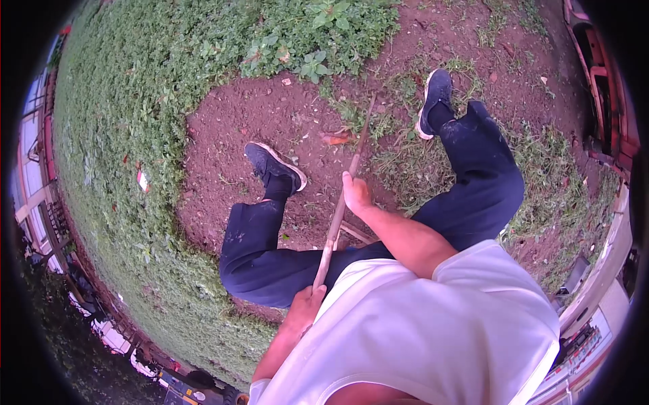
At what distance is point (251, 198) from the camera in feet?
2.793

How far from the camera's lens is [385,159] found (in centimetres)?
73.4

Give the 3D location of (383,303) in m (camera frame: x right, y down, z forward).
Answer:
(0.069, 0.132, 0.235)

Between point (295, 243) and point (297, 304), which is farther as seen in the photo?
point (295, 243)

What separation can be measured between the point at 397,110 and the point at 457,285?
0.610 metres

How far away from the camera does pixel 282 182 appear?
0.692 metres

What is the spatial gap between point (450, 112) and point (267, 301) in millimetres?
766

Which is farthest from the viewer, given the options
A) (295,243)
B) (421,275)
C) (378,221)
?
(295,243)

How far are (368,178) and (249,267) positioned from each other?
0.530 meters

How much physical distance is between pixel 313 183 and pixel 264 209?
0.253m

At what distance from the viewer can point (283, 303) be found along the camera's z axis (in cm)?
47.8

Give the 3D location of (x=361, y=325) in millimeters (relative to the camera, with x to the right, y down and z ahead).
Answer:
(40, 156, 223)

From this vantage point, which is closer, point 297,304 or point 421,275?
point 421,275

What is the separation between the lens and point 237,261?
1.502 feet

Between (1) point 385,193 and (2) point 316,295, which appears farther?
(1) point 385,193

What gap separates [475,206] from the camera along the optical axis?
314mm

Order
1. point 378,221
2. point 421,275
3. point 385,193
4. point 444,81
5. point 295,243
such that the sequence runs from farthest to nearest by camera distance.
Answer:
point 295,243
point 385,193
point 444,81
point 378,221
point 421,275

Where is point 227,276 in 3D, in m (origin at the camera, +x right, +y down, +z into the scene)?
(-0.248, 0.185, 0.436)

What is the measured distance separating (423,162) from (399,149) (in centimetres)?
10.5

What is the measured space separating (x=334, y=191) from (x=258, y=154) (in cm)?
32.2

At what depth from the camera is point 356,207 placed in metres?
0.515

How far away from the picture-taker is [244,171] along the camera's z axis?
0.816m

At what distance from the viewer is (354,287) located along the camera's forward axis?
0.363 metres
